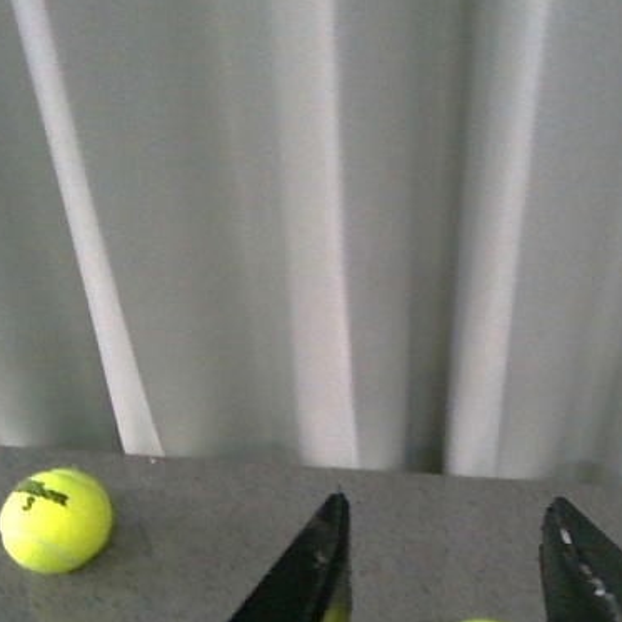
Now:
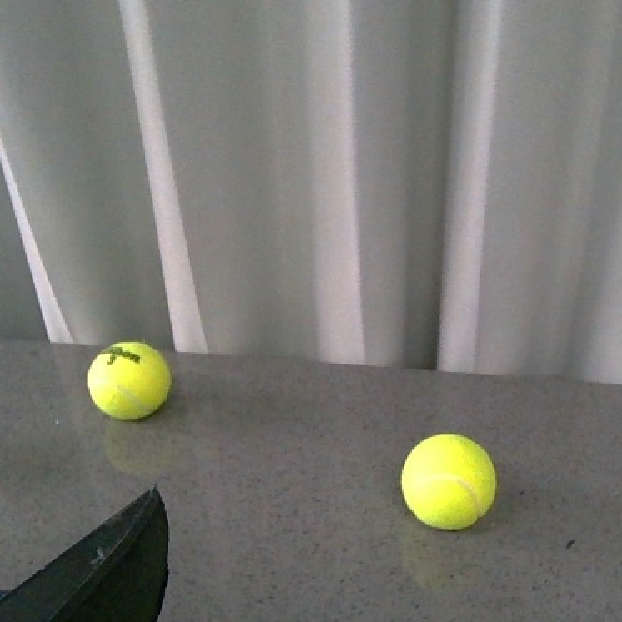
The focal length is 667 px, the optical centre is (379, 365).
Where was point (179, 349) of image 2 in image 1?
[127, 451]
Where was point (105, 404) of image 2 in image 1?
[24, 559]
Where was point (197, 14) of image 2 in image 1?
[125, 44]
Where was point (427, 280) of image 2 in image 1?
[435, 367]
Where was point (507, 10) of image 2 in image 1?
[550, 39]
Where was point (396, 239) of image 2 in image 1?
[396, 323]
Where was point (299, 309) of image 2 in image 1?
[275, 402]
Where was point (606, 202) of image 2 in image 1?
out of view
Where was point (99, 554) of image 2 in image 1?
on the gripper
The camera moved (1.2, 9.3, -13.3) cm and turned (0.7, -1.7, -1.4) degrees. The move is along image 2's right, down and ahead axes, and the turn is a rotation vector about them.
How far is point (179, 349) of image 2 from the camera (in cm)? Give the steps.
Match in image 1: (127, 451)
Lens distortion: small
Without the rotation = (127, 451) rotated by (-0.7, 1.7, 1.4) degrees = (147, 452)
Shift in y = 452 - 349 = 103 px
Pixels from centre = 452 - 365 = 87 px
Depth = (focal length × move down - pixels from centre × move ahead) / shift = (667 × 9.3 - 87 × (-13.3)) / 103 = (6203.1 - (-1157.1)) / 103 = 7360.2 / 103 = 71.5 cm
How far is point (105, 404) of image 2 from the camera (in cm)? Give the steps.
Match in image 1: (24, 559)
Lens distortion: small
Without the rotation = (24, 559) rotated by (-0.7, 1.7, 1.4) degrees = (43, 556)
Shift in y = 556 - 404 = 152 px
Pixels from centre = 556 - 365 = 191 px
Depth = (focal length × move down - pixels from centre × move ahead) / shift = (667 × 9.3 - 191 × (-13.3)) / 152 = (6203.1 - (-2540.3)) / 152 = 8743.4 / 152 = 57.5 cm
